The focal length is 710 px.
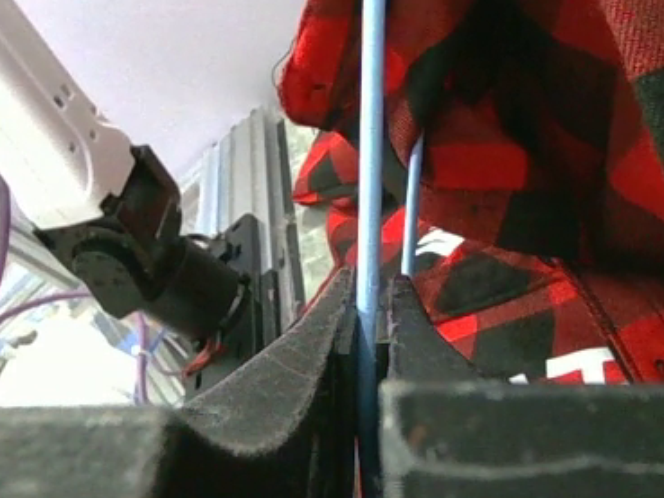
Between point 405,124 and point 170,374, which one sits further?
point 170,374

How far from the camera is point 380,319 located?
0.378 feet

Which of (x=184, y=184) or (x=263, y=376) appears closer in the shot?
(x=263, y=376)

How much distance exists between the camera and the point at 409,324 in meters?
0.109

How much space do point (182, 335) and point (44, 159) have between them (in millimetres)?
167

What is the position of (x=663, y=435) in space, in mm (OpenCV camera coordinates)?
(15, 9, 32)

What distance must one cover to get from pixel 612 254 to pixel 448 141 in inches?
3.01

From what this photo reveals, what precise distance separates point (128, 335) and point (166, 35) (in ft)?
0.967

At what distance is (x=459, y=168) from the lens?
23.2cm

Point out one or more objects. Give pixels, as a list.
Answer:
- hanger [375,44]

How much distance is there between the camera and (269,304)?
1.725ft

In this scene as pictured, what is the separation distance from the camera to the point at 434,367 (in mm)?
92

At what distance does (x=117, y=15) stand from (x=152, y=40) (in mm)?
39

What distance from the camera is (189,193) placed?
2.558ft

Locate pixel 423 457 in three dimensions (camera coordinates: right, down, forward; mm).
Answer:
(4, 10, 33)

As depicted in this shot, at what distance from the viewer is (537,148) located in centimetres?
24.6

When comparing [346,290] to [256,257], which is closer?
[346,290]

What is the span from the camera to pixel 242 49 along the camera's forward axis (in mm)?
727
